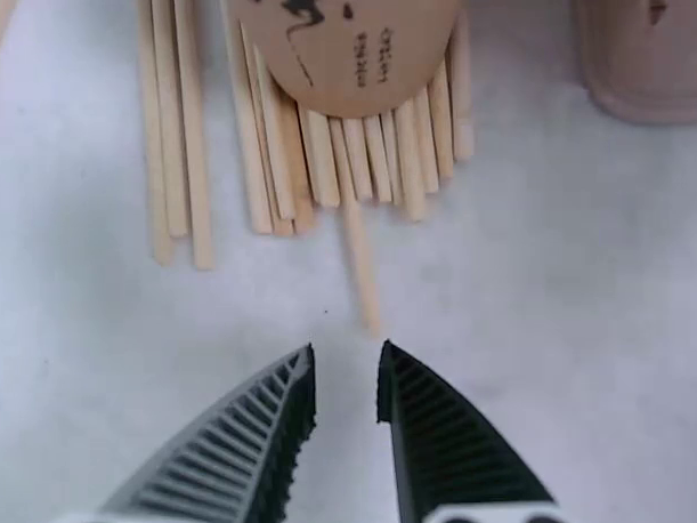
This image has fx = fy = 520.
[INFO] the chopsticks @ (319, 162) camera distance: 7 inches.
[INFO] point (38, 46) z distance from camera: 7 inches.
[INFO] depth at point (337, 394): 7 inches.
[INFO] distance from camera to point (311, 214): 7 inches.
